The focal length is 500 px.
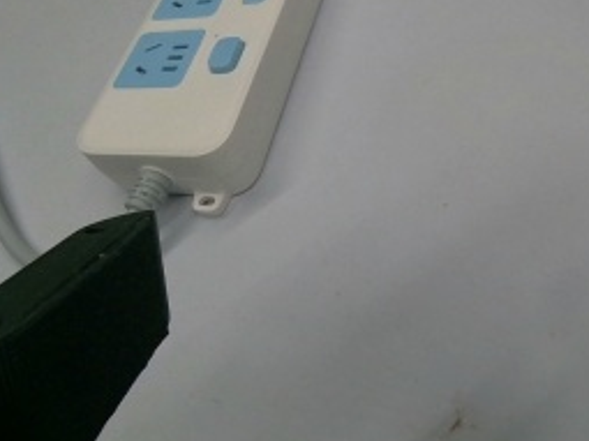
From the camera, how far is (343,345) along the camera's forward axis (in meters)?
0.161

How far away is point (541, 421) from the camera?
13.0 cm

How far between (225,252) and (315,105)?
7.5 cm

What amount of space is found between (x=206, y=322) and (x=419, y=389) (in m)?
0.079

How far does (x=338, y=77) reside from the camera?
0.224 m

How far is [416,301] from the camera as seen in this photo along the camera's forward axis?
0.160 metres

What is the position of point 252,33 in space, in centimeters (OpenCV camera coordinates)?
(-1.6, -7.8, 21.3)

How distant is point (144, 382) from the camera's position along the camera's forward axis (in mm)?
181

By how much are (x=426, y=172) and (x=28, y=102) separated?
0.737 ft

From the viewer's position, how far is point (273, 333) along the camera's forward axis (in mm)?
173

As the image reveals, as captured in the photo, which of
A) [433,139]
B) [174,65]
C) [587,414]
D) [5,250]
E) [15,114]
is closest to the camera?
[587,414]

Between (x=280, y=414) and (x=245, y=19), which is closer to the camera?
(x=280, y=414)

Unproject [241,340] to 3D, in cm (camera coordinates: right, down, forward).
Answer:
(-1.7, 4.1, 17.6)

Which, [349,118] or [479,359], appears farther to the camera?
[349,118]

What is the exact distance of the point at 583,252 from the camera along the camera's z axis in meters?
0.147

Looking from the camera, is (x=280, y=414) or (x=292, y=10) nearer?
(x=280, y=414)

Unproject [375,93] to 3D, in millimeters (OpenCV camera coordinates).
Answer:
(35, -54, 212)

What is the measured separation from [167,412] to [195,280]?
0.047m

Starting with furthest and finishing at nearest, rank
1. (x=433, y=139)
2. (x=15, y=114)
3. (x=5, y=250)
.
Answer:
(x=15, y=114) → (x=5, y=250) → (x=433, y=139)

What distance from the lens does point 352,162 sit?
0.647 feet

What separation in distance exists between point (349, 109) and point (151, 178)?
0.084 metres

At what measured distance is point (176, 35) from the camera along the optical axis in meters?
0.228

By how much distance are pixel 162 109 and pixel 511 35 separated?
14.7cm
